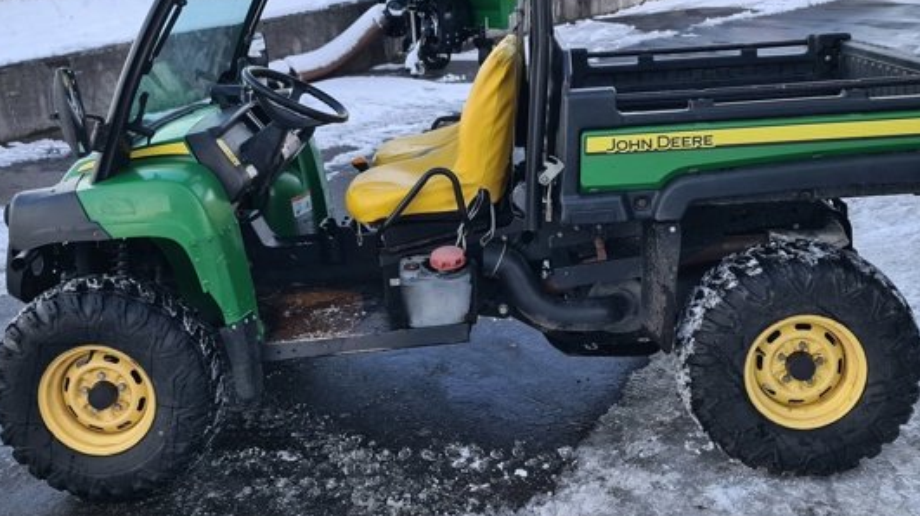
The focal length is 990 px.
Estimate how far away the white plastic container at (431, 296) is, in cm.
330.1
